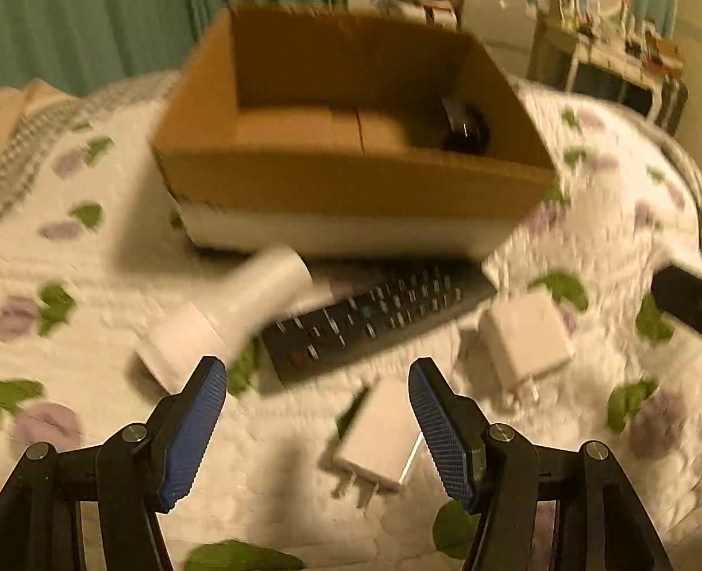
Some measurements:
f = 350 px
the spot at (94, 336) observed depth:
17 centimetres
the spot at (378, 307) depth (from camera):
20 centimetres
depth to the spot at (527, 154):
20 centimetres
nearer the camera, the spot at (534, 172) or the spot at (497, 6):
the spot at (534, 172)
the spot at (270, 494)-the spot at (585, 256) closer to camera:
the spot at (270, 494)
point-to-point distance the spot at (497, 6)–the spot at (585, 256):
165 centimetres
